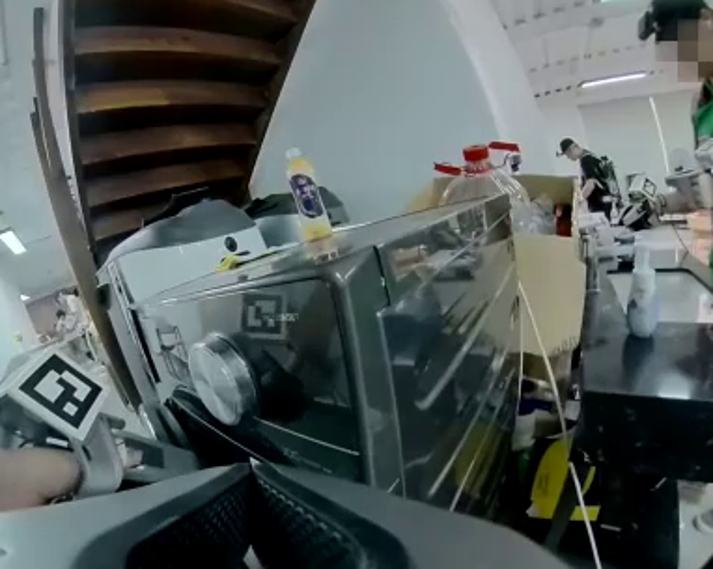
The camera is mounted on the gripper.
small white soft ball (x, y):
not in view
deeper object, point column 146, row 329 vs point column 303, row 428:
point column 146, row 329
